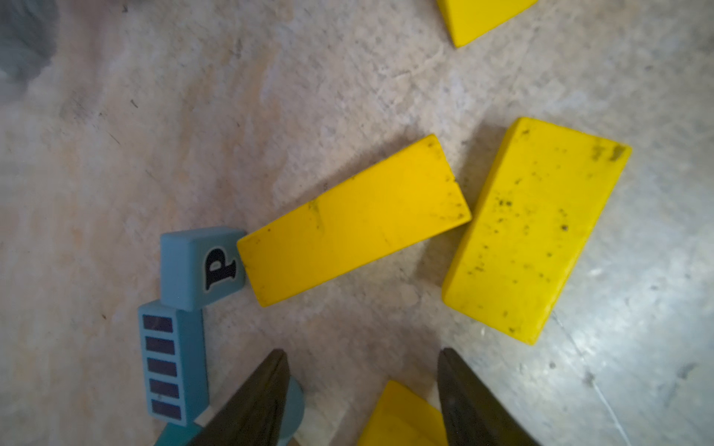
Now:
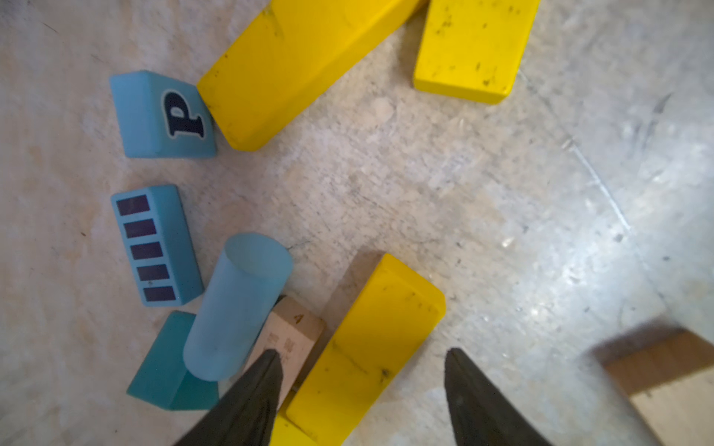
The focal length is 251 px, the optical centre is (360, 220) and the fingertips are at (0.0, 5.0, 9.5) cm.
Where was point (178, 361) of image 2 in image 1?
out of view
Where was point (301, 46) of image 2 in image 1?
[339, 243]
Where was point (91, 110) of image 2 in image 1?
[135, 214]
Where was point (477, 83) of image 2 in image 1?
[503, 327]
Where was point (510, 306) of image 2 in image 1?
out of view
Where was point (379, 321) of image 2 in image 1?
out of view
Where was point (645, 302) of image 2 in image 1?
out of view
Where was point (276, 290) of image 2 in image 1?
out of view
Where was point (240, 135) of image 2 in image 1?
[269, 298]
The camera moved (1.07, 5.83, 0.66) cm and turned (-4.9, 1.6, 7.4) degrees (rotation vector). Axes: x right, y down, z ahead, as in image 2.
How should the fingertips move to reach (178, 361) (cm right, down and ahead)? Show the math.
Same point in image 1: out of view, so can't triangulate
Depth by eye ≈ 13.2 cm
Right of the camera ≈ -9.6 cm
Down from the camera ≈ 7.0 cm
From the fingertips = (right, down, depth) − fingertips = (-9.6, 7.0, 13.2) − (0.0, 5.0, 9.5) = (-9.6, 2.0, 3.7) cm
Would the fingertips close on that exact spot? no
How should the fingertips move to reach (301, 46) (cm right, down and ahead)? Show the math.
Same point in image 1: (339, 243)
Lens distortion: small
With the camera's turn undone = (339, 243) rotated by (4.9, -1.6, -7.4) degrees = (334, 225)
Shift in y = 225 − 46 = 179 px
Pixels from centre = 225 − 220 = 5 px
Depth = (focal length × move down − pixels from centre × move ahead) ÷ shift = (251 × 5.83 − 5 × 0.66) ÷ 179 = (1463.33 − 3.3) ÷ 179 = 1460.03 ÷ 179 = 8.2 cm
Right of the camera ≈ -1.9 cm
Down from the camera ≈ -5.3 cm
From the fingertips = (right, down, depth) − fingertips = (-1.9, -5.3, 8.2) − (0.0, 5.0, 9.5) = (-1.9, -10.3, -1.3) cm
Would the fingertips close on that exact spot? no
